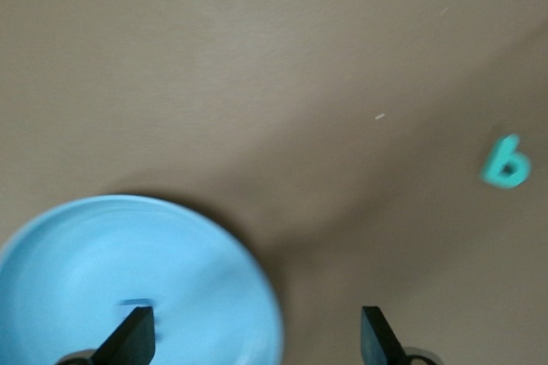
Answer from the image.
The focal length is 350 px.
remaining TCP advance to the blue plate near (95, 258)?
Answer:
7.9 centimeters
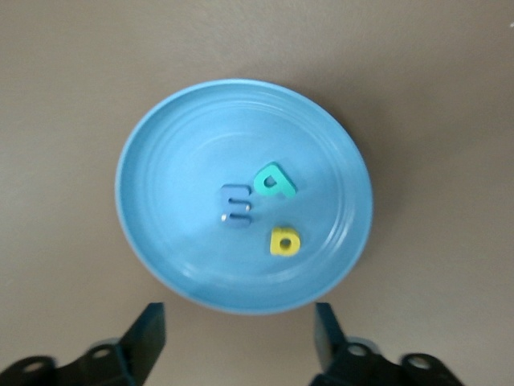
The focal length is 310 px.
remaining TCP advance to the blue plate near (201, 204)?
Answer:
10.2 centimeters
